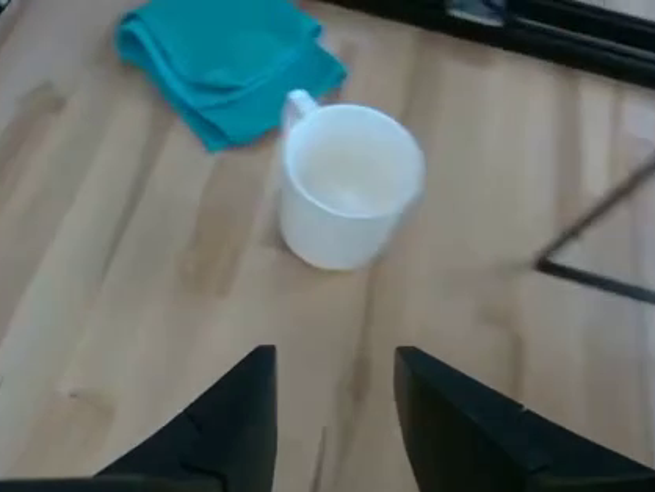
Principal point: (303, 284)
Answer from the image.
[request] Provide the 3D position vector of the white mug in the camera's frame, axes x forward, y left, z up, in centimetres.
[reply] (35.5, -2.9, 7.0)
